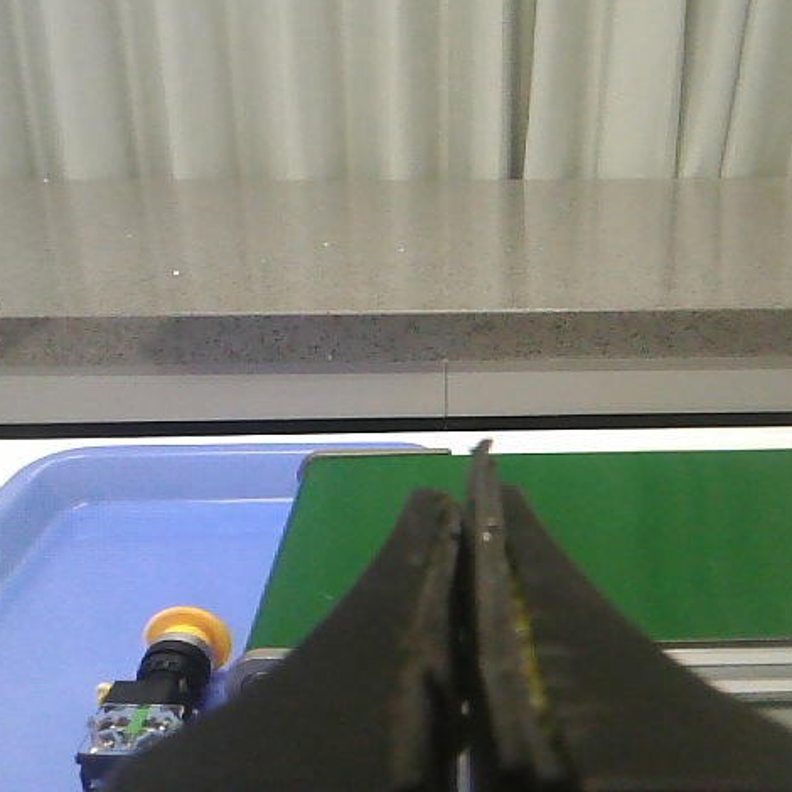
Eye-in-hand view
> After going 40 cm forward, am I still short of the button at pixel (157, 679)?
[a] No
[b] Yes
[a]
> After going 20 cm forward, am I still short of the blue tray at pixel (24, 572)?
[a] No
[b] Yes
[b]
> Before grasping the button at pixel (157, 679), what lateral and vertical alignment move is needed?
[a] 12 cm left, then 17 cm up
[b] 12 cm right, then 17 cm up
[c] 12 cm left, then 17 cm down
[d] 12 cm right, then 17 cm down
[c]
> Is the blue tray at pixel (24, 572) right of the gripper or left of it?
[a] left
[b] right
[a]
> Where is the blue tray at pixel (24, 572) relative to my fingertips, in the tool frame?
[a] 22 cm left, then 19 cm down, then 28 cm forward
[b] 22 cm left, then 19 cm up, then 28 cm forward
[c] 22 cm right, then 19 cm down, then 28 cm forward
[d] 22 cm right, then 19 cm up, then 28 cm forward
[a]
